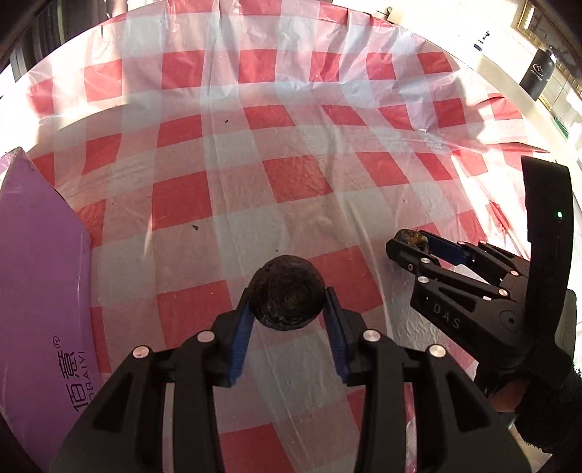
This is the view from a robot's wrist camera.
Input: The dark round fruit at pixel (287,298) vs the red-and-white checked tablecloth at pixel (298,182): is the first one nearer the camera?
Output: yes
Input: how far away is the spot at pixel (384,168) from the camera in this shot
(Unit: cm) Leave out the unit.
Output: 24.6
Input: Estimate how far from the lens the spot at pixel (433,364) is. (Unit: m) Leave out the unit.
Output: 0.058
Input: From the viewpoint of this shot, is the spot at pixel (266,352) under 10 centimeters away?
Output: no
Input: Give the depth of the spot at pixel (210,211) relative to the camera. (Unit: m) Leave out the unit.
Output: 0.183
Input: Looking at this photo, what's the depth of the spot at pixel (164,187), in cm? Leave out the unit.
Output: 18.7
